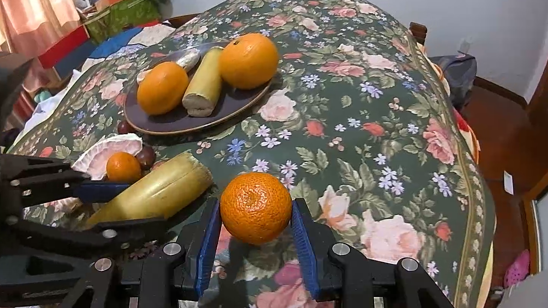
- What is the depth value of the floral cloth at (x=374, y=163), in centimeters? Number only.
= 19.4
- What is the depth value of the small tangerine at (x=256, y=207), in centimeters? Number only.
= 10.3
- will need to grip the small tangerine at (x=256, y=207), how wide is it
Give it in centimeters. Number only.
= 3.5
